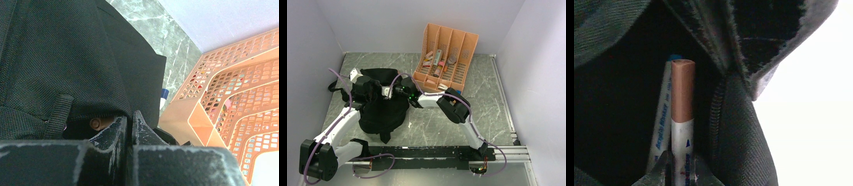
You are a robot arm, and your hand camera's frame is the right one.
The along-axis distance from the fingertips to the brown-capped marker at x=682, y=83 works out to 1.1 centimetres.
